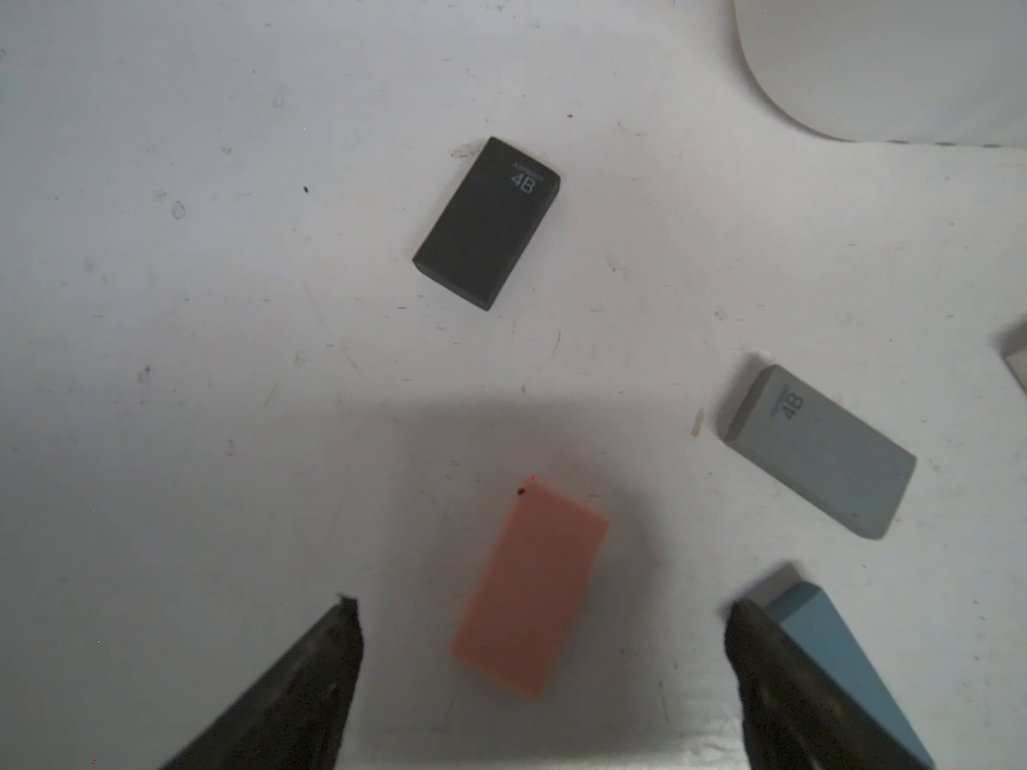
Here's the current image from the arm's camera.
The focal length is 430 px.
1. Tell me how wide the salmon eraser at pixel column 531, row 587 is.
~2.5 cm.
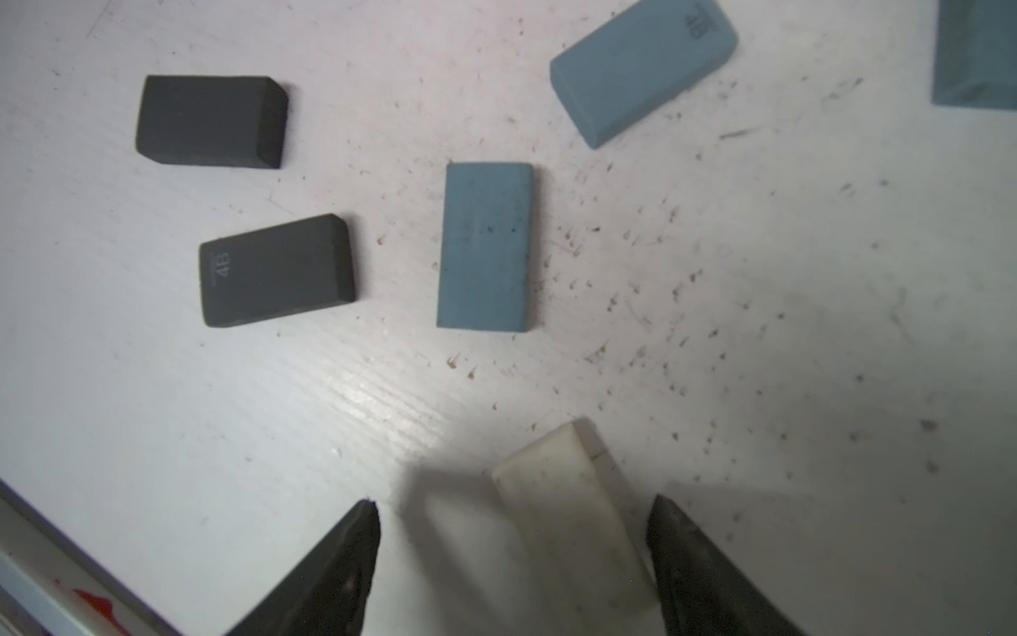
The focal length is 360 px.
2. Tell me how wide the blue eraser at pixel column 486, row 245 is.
~2.5 cm.
